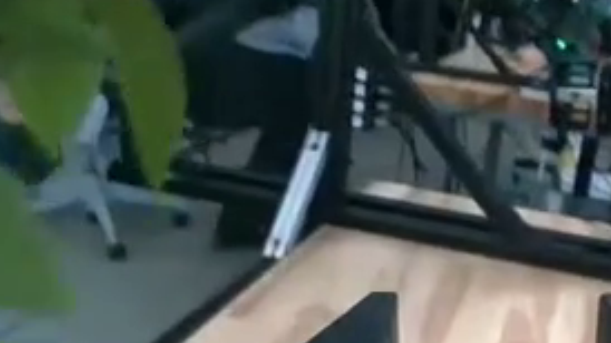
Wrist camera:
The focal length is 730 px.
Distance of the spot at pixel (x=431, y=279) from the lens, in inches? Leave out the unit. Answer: 27.9
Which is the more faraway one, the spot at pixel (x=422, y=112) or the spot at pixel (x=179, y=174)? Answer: spot at pixel (x=179, y=174)
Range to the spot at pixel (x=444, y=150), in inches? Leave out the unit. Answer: 31.0
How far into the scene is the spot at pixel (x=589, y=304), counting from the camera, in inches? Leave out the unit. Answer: 26.2
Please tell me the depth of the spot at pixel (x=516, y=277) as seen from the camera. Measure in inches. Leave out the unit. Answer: 28.4
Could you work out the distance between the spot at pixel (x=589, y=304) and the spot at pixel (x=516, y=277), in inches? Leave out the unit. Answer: 3.3
